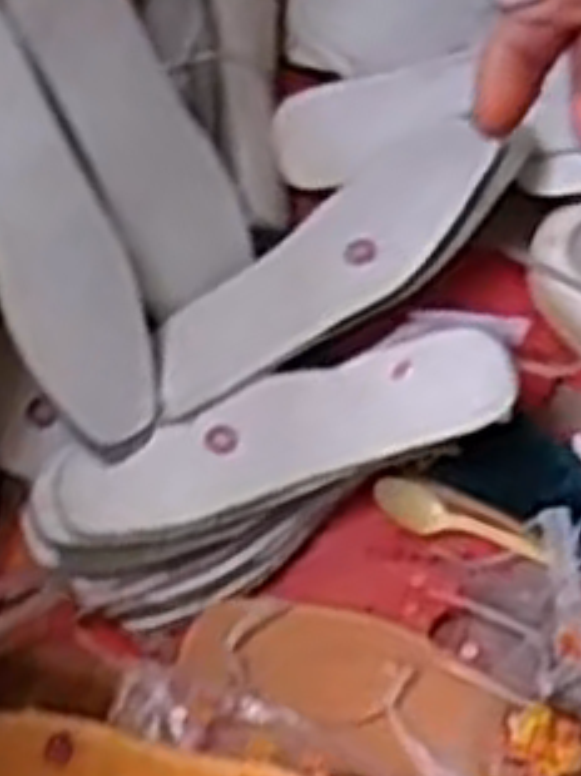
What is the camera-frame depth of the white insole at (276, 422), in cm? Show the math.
Edges: (34, 518), (512, 359)
Real size across the view ≈ 23.9 cm
Size in pixels = √((512 − 34)² + (518 − 359)²) = 504 px
Focal length ≈ 1650 px
Distance = focal length × real size / size in pixels = 1650 × 23.9 / 504 = 78.2 cm
